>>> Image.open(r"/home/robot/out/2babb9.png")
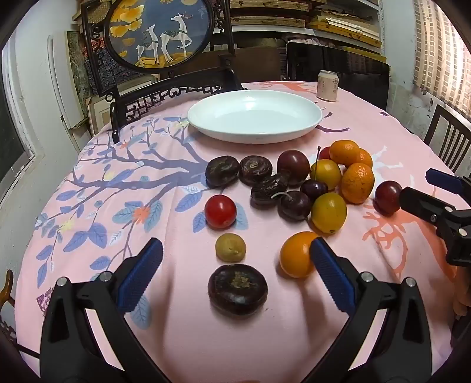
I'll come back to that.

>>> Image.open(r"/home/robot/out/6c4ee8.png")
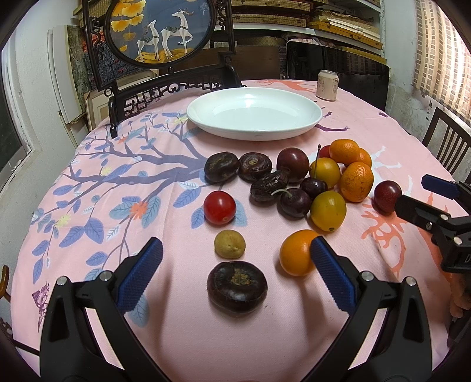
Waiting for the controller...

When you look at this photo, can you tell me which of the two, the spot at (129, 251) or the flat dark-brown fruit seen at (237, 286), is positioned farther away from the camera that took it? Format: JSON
{"result": "spot at (129, 251)"}
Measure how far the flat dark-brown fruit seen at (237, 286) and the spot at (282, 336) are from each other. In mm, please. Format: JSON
{"result_mm": 55}
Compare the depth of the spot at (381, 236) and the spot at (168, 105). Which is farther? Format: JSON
{"result": "spot at (168, 105)"}
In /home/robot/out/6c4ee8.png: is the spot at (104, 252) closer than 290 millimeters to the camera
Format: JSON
{"result": true}
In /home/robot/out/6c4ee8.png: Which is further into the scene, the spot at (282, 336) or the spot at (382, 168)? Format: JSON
{"result": "spot at (382, 168)"}
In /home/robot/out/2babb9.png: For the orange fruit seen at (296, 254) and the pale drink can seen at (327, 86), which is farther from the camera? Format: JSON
{"result": "pale drink can"}
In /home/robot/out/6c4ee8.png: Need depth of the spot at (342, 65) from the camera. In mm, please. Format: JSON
{"result_mm": 1488}
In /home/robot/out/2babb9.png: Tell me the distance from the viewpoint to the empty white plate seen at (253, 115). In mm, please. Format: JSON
{"result_mm": 354}
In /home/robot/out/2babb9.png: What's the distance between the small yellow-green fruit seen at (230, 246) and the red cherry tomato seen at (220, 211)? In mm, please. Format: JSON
{"result_mm": 36}
